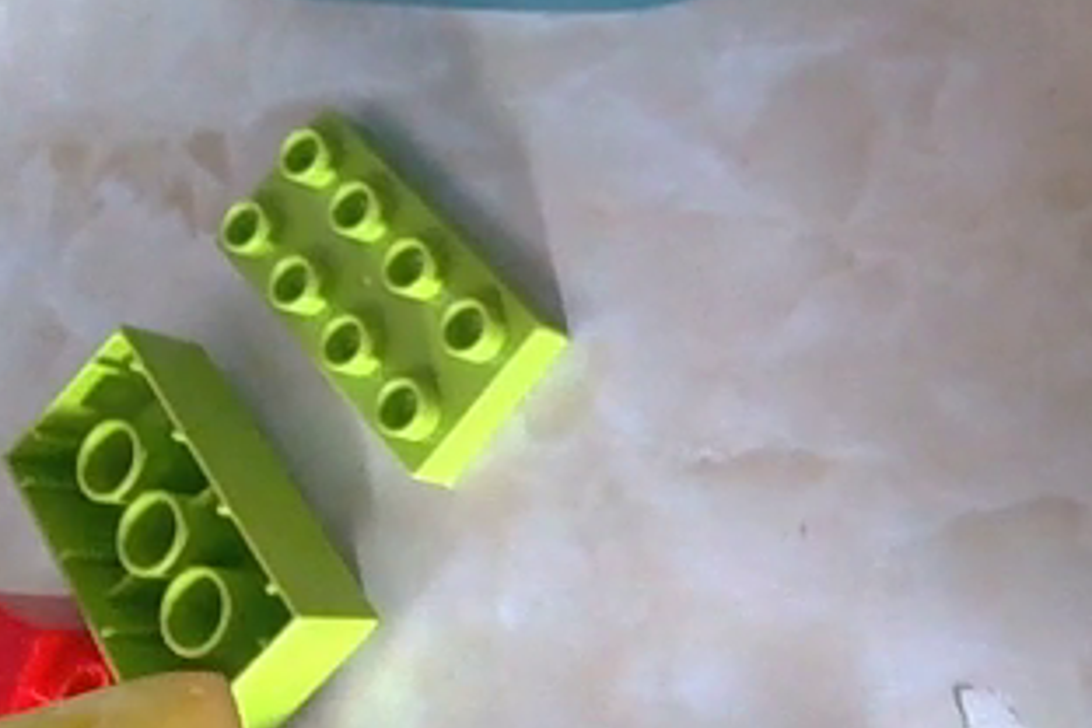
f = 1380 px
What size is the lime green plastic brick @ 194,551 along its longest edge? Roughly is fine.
It comes to about 7 cm.
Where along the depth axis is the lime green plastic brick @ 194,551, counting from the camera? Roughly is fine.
Its depth is about 21 cm.
